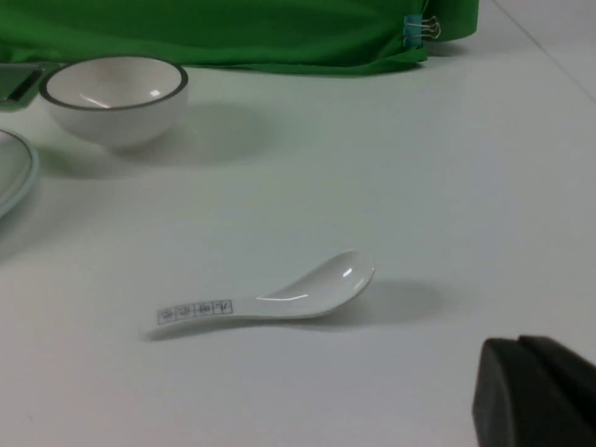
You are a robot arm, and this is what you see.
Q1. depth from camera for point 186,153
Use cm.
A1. 48 cm

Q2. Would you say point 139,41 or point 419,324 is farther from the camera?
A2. point 139,41

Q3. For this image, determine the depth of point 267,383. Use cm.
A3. 29 cm

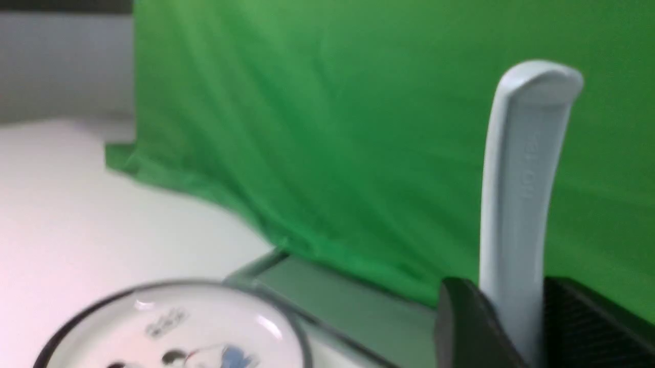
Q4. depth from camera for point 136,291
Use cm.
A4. 40 cm

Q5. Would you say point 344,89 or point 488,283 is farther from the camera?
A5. point 344,89

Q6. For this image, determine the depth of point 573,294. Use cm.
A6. 10 cm

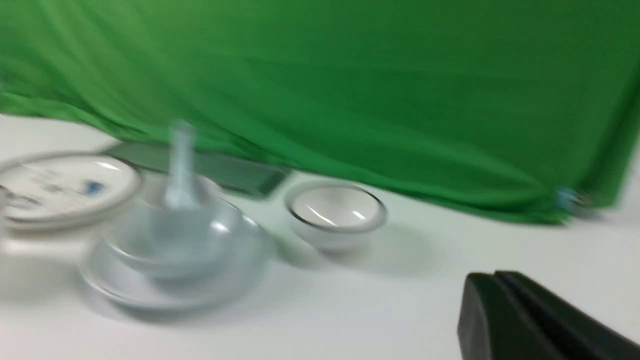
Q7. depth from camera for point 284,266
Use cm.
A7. 49 cm

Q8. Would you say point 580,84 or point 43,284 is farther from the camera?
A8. point 580,84

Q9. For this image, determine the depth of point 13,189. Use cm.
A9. 56 cm

